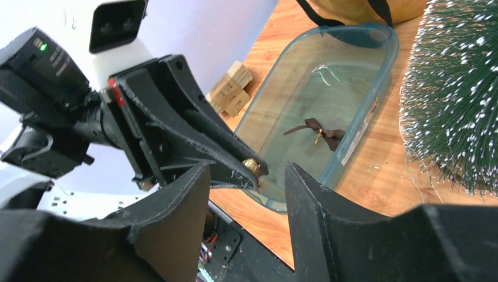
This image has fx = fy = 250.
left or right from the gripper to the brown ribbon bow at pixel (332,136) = Right
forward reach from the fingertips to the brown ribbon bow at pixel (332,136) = 22.0 centimetres
